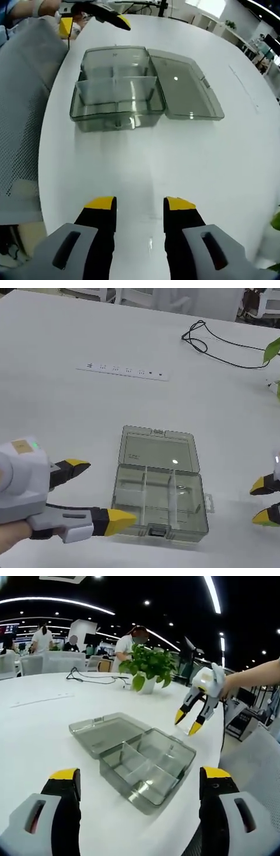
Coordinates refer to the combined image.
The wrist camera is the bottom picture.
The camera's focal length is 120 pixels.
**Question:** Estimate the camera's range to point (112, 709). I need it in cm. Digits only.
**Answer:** 43.5

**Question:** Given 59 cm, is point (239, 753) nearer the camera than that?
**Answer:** Yes

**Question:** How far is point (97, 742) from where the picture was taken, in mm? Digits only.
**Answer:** 224

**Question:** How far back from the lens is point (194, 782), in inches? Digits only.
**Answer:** 8.4

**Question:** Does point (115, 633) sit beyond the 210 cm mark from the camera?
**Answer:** Yes

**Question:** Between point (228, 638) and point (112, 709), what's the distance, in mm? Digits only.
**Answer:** 4769

